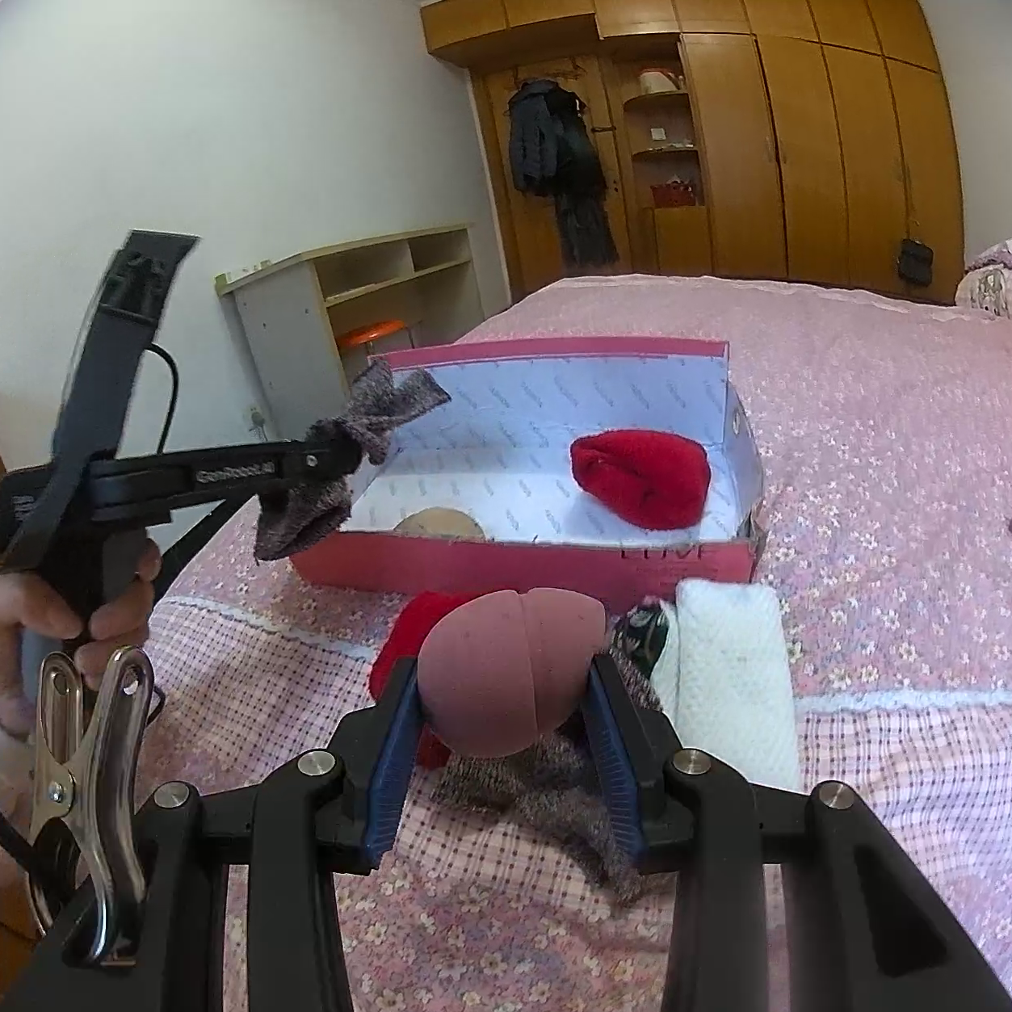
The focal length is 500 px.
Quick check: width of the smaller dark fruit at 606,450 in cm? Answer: not visible
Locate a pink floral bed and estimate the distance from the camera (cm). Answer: 912,451, 31.5 centimetres
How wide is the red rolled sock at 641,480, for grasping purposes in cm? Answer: 8.0 centimetres
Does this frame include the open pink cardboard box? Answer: yes
